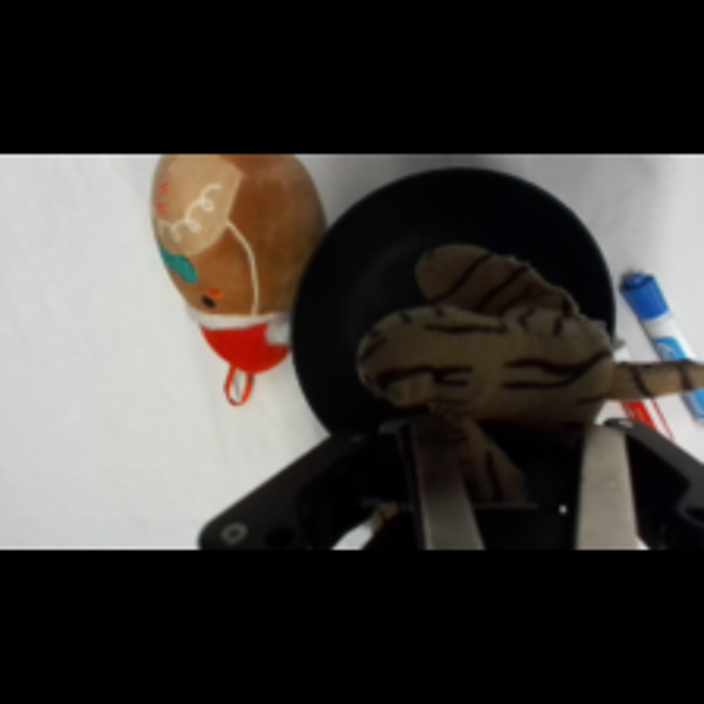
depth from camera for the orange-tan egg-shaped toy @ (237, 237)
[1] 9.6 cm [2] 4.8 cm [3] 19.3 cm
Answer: 3
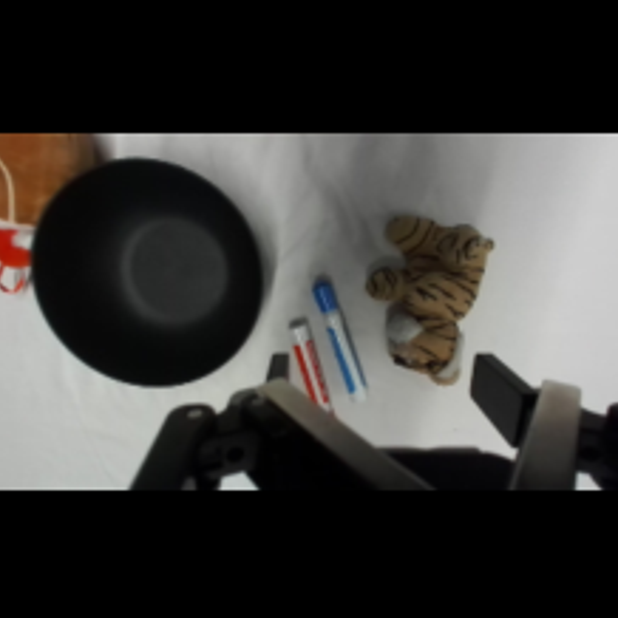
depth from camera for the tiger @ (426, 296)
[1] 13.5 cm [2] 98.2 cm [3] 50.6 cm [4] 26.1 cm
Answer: 4
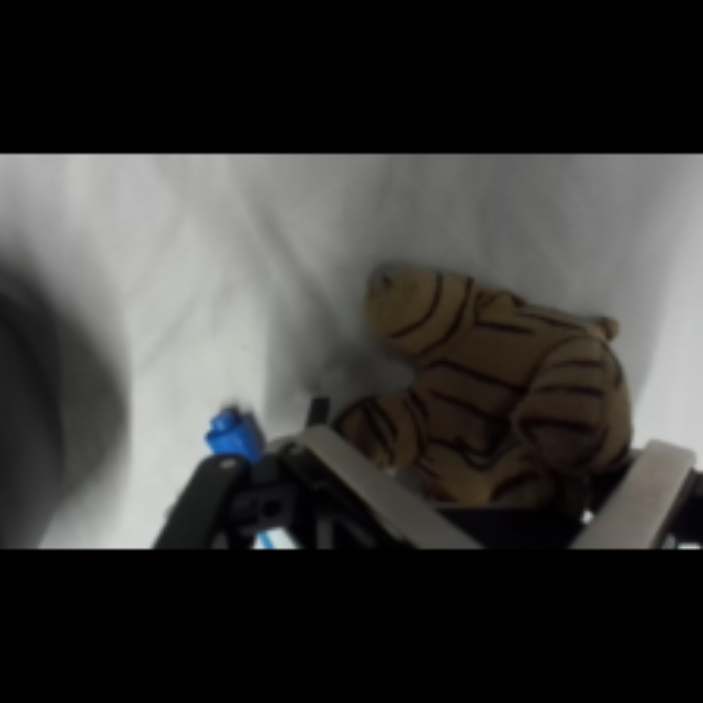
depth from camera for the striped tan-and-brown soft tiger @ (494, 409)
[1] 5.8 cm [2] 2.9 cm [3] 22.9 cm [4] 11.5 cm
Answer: 4
